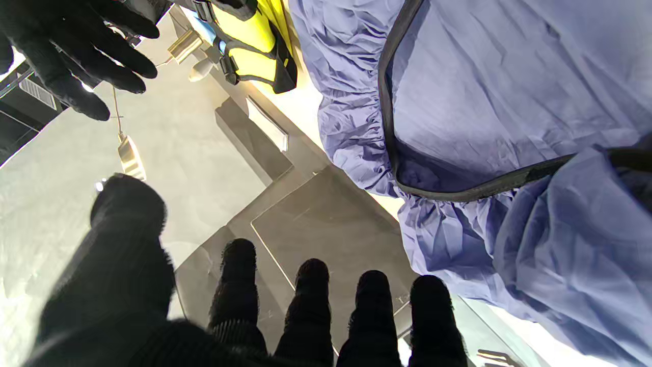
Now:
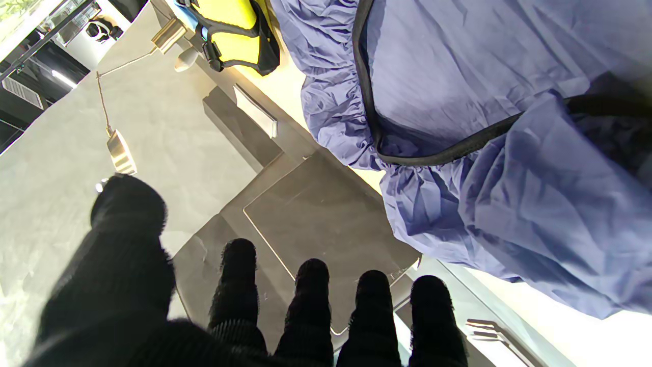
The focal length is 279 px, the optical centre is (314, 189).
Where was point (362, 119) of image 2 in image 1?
[381, 144]
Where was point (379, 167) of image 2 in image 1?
[397, 195]
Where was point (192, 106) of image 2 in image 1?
[204, 116]
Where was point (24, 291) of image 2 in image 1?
[27, 295]
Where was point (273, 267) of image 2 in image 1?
[279, 284]
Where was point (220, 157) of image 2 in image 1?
[229, 168]
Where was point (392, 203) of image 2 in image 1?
[411, 234]
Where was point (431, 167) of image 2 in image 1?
[454, 203]
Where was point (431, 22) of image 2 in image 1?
[465, 58]
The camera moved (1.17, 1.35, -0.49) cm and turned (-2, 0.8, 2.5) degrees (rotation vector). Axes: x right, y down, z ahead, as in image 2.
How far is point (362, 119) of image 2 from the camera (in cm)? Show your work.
Same point in image 1: (381, 144)
Lens distortion: small
With the camera's turn undone = (381, 144) rotated by (2, -0.8, -2.5) degrees = (375, 131)
Parallax in x = 375 − 362 = 13 px
Pixels from centre = 375 − 314 = 61 px
Depth = (focal length × move right − pixels from centre × move ahead) / parallax = (279 × 1.17 − 61 × (-0.49)) / 13 = (326.43 − (-29.89)) / 13 = 356.32 / 13 = 27.4 cm
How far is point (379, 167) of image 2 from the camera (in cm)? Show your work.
Same point in image 1: (397, 195)
Lens distortion: small
With the camera's turn undone = (397, 195) rotated by (2, -0.8, -2.5) degrees = (393, 182)
Parallax in y = 182 − 167 = 15 px
Pixels from centre = 182 − 189 = -7 px
Depth = (focal length × move down − pixels from centre × move ahead) / parallax = (279 × 1.35 − (-7) × (-0.49)) / 15 = (376.65 − 3.43) / 15 = 373.22 / 15 = 24.9 cm
